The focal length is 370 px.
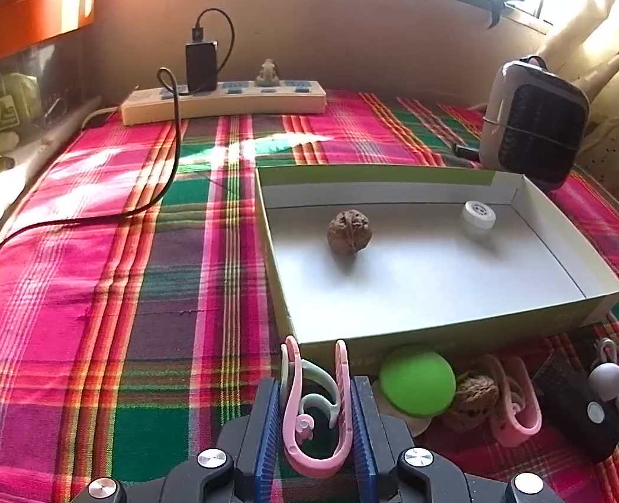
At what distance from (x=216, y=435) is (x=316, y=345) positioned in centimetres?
6.1

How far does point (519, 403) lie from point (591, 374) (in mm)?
68

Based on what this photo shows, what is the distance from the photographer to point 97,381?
151 millimetres

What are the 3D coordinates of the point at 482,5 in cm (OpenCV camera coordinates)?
(29.5, -44.3, 48.2)

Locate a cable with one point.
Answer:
(105, 216)

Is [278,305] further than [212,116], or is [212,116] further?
[212,116]

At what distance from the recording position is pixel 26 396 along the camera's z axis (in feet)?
0.447

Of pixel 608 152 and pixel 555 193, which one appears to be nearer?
pixel 555 193

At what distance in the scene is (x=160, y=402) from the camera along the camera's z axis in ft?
0.488

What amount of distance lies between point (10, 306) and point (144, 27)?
495 millimetres

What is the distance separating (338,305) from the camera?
200mm

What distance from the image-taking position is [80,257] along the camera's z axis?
215mm

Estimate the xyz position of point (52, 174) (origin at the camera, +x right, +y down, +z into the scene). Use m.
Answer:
(-0.259, -0.086, 0.299)

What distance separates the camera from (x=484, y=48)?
0.531 meters

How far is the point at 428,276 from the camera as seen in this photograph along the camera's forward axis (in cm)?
22.5

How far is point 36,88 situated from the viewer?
0.353 meters

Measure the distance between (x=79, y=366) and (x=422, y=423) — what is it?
0.173 m

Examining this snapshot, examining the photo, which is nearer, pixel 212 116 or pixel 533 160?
pixel 533 160
